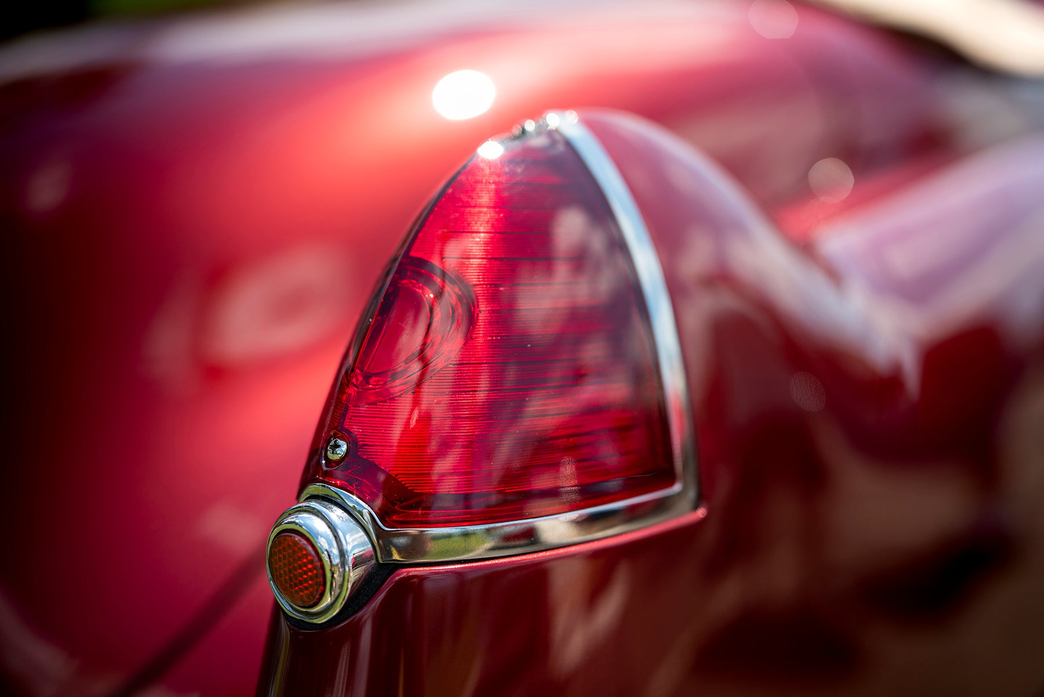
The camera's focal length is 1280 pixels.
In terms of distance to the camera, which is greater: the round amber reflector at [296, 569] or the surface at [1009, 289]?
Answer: The surface at [1009, 289].
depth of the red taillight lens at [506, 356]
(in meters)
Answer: Roughly 0.472 m.
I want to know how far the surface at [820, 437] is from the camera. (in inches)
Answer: Roughly 21.2 in.
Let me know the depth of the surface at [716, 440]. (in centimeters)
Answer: Roughly 49.8 cm.
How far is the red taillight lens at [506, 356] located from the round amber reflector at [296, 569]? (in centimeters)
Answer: Roughly 10.8 cm.
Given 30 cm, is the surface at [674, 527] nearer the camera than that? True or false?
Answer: False.
